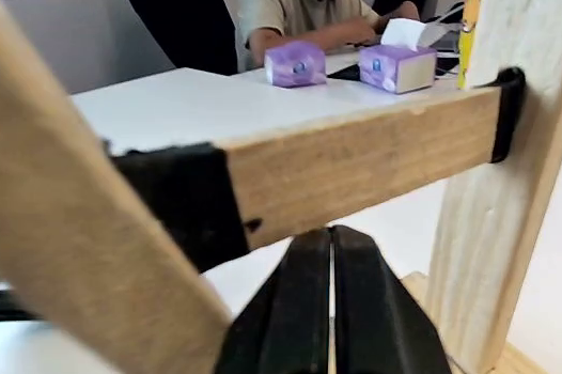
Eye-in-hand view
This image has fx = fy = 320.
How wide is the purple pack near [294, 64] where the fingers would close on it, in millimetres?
88 millimetres
